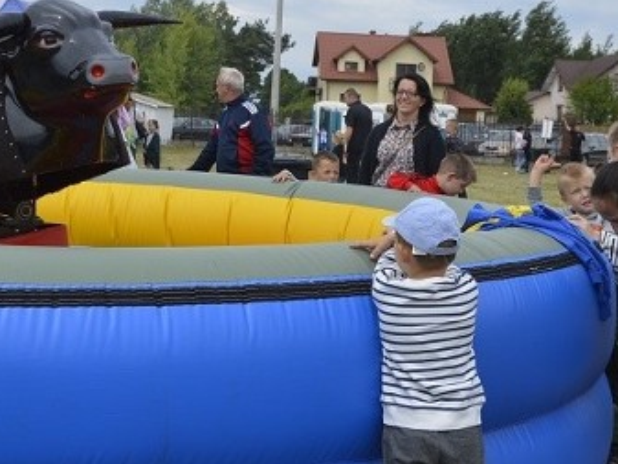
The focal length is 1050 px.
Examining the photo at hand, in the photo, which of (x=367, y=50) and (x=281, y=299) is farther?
(x=367, y=50)

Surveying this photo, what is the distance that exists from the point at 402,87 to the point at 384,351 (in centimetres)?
296

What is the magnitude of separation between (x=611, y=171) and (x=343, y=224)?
187 cm

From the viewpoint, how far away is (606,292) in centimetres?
364

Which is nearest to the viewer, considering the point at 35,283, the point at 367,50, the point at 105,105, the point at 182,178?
the point at 35,283

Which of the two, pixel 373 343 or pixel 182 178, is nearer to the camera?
pixel 373 343

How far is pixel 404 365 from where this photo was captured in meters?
2.76

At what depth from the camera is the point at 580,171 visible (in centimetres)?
464

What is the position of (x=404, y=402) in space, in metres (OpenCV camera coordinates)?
(0.24, 0.44, 2.77)

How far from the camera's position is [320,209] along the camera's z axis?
17.2 ft

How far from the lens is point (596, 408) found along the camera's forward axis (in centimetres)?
379

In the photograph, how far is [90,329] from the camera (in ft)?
8.23

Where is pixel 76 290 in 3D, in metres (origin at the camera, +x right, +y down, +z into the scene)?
(-0.57, 0.15, 2.55)

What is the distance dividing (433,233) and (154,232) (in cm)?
322

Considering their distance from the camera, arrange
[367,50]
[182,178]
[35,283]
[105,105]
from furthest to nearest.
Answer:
[367,50]
[182,178]
[105,105]
[35,283]

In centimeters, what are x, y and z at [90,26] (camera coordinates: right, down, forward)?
(-71, -67, 335)

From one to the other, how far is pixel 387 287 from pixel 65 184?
1.61m

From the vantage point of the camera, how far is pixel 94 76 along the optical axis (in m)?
3.20

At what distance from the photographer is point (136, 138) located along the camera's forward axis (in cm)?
1210

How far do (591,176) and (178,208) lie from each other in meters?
2.16

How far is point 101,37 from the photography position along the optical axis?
333 centimetres

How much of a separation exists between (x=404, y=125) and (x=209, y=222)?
120 centimetres
